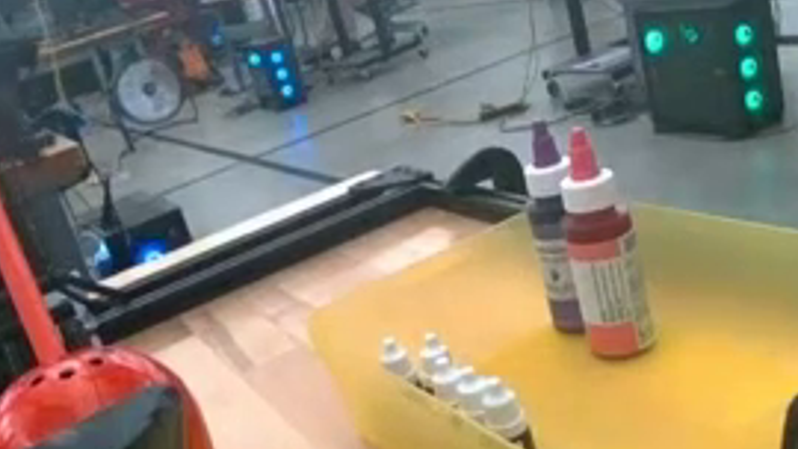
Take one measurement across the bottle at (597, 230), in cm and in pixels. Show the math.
Actual size ≈ 12.1 cm
Opposite edges: (575, 128), (626, 356)
Size in the image = √((626 - 575)² + (356 - 128)²) = 234 px
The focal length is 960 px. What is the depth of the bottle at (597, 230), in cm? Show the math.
Depth = focal length · actual size / size in the image = 960 · 12.1 / 234 = 49.6 cm
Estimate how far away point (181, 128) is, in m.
4.473
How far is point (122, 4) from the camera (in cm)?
430.4
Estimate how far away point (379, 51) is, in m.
4.657
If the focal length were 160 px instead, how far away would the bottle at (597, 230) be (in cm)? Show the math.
Depth = focal length · actual size / size in the image = 160 · 12.1 / 234 = 8.3 cm
